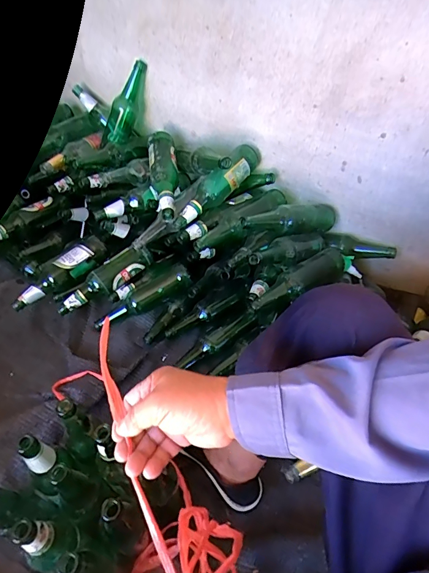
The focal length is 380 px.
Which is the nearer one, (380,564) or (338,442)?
(338,442)

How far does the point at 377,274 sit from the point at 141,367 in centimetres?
61.1

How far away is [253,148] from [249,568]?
0.848 meters

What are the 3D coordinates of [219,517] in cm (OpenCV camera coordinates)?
(1.0, 42.5, 70.2)

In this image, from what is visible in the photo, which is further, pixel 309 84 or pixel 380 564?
pixel 309 84

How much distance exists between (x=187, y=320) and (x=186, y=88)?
0.544m

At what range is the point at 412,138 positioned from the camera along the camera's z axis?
734 millimetres

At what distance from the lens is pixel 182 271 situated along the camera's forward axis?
0.913m

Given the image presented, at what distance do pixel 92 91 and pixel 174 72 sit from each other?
1.033ft

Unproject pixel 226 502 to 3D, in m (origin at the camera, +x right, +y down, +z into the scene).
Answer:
(0.022, 0.401, 0.707)

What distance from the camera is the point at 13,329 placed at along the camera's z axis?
3.058ft

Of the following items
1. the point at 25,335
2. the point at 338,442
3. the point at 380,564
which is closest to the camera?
the point at 338,442

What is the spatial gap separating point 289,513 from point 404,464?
458mm

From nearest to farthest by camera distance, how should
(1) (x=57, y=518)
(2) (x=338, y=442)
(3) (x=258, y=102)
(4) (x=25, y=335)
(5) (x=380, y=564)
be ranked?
1. (2) (x=338, y=442)
2. (5) (x=380, y=564)
3. (1) (x=57, y=518)
4. (3) (x=258, y=102)
5. (4) (x=25, y=335)

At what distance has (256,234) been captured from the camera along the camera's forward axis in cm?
85.5

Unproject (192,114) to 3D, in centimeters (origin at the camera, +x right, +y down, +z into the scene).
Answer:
(-5.5, -42.6, 94.6)

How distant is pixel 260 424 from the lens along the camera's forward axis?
347 millimetres

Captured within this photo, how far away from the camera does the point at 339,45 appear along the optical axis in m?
0.689

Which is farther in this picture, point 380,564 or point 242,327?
point 242,327

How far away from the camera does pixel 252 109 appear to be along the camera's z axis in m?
0.852

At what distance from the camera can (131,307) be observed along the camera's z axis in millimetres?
903

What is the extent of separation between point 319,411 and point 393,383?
0.067m

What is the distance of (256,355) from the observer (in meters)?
0.557
